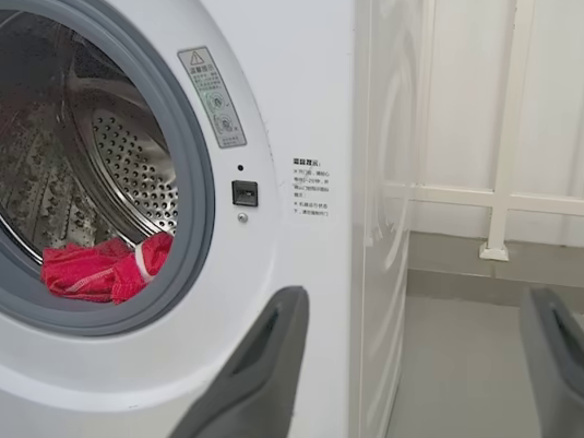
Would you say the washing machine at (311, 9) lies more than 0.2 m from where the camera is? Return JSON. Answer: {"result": true}
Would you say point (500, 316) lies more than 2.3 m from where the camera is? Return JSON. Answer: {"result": false}
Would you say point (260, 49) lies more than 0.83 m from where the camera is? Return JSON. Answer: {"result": false}
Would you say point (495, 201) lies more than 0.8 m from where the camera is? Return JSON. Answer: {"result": true}
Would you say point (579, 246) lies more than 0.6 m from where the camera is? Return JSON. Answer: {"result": true}
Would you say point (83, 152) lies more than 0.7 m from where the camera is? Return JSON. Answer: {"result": true}
